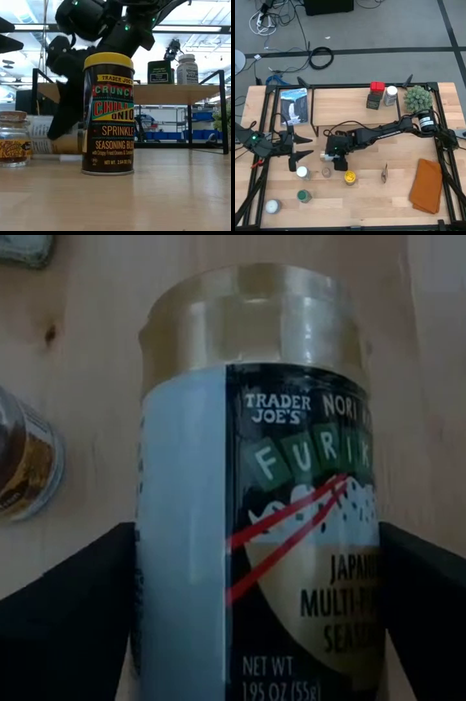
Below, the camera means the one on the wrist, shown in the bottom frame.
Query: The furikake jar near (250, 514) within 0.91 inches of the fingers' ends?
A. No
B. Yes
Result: A
